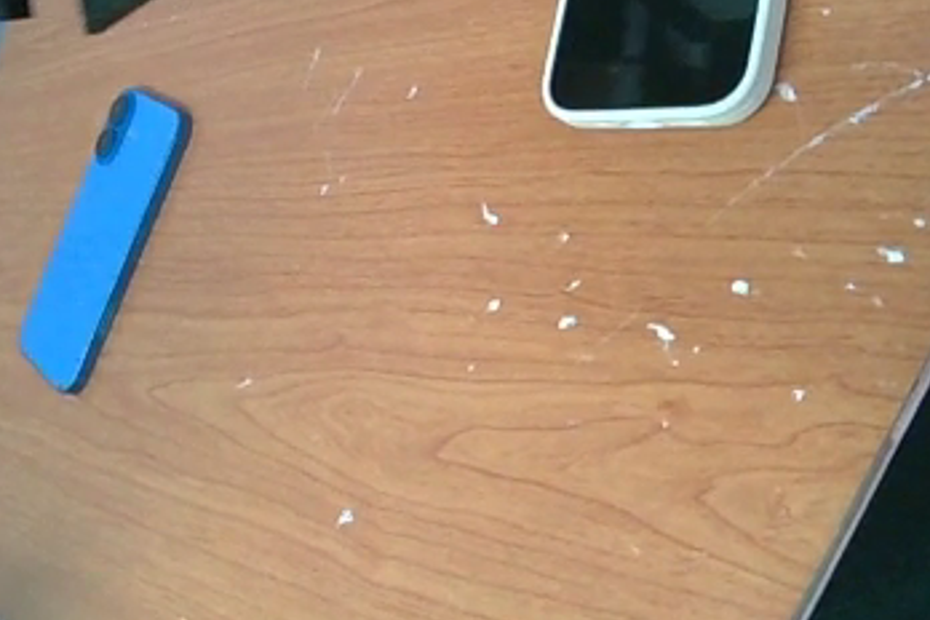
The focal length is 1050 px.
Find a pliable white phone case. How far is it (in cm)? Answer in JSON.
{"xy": [744, 102], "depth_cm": 28.5}
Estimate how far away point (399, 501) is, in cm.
34.3
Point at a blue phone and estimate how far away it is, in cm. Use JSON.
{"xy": [142, 137], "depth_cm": 50.6}
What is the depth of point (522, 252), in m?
0.34
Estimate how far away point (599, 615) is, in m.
0.28
